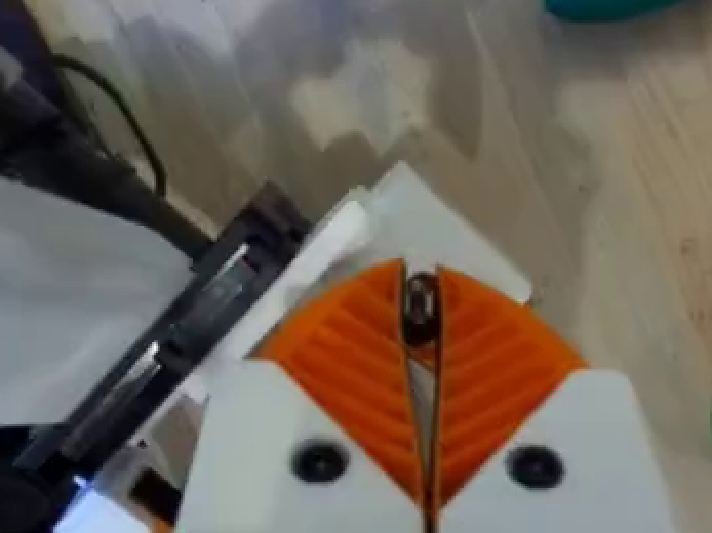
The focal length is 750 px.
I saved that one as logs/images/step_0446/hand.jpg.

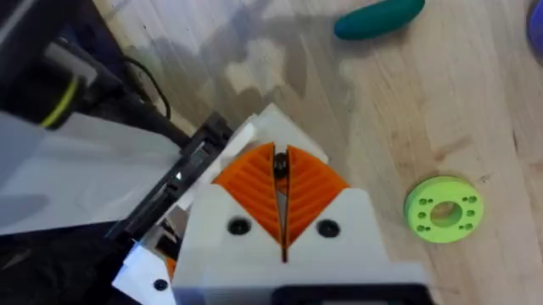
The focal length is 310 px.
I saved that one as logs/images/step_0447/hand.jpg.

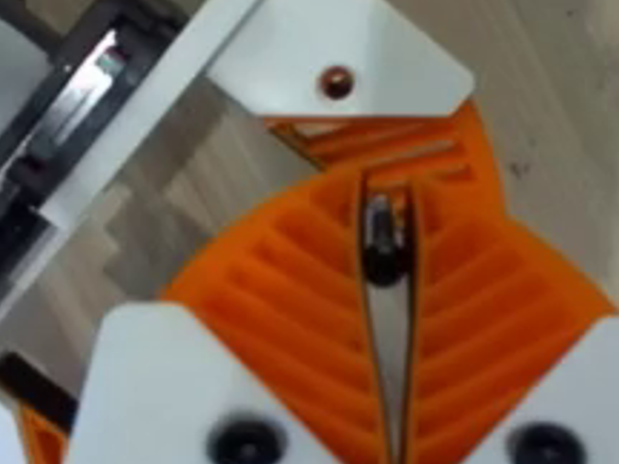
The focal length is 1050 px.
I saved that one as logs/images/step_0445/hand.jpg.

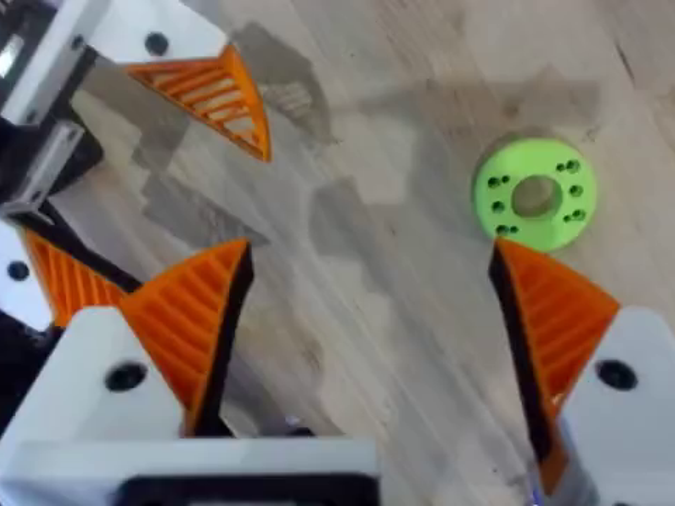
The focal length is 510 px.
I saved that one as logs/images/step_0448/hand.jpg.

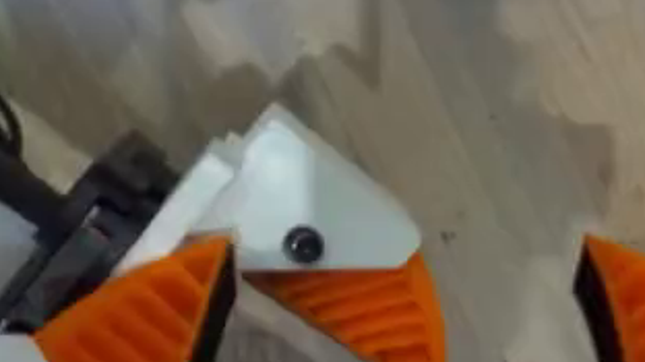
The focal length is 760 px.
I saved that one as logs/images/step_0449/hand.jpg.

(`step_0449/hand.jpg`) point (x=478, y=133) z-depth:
357 mm
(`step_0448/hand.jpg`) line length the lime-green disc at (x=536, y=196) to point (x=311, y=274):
194 mm
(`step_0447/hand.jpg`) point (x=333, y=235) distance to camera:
135 mm
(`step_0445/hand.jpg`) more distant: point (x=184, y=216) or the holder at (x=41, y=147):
Point (x=184, y=216)
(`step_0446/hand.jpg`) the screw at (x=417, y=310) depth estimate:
179 mm
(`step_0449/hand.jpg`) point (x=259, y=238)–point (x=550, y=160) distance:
208 mm
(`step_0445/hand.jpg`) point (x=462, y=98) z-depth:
243 mm
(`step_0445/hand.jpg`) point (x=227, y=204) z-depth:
433 mm
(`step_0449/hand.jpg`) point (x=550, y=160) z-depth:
358 mm
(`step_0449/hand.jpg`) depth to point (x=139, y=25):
354 mm
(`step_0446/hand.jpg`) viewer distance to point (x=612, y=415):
146 mm
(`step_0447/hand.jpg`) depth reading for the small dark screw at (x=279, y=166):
179 mm
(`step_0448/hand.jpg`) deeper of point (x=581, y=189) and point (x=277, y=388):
Point (x=277, y=388)
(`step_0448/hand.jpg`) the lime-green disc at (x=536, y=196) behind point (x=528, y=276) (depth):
240 mm
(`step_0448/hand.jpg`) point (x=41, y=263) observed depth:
257 mm
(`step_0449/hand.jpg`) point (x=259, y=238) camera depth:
195 mm
